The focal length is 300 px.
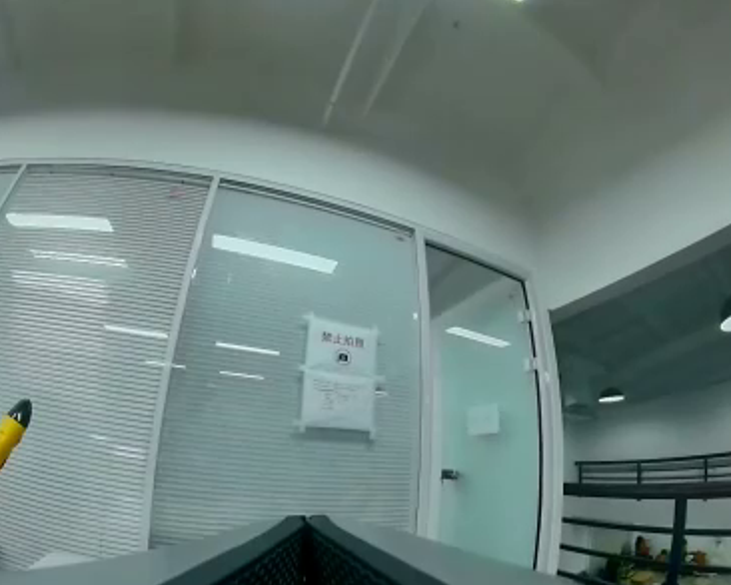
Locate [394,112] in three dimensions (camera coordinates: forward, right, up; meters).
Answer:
(2.040, 0.221, 1.218)

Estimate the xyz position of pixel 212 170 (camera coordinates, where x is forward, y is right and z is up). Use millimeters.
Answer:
(1350, -697, 617)

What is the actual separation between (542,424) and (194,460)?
1.79 m

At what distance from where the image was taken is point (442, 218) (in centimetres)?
183.3

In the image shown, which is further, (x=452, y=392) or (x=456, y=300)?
(x=456, y=300)

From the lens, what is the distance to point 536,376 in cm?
171.0

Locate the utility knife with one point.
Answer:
[2, 442]

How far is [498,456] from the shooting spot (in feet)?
5.34

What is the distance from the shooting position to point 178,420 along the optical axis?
2.765 feet

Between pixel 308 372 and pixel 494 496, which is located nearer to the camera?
pixel 308 372

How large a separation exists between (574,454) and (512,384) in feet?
8.70

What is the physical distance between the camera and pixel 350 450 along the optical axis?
3.419 ft

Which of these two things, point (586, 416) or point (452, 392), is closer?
point (452, 392)

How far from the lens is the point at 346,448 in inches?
40.87

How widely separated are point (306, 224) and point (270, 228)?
17.3cm

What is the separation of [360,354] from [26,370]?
1319mm

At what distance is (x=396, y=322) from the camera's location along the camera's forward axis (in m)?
1.38

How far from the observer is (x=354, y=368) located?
1.19m
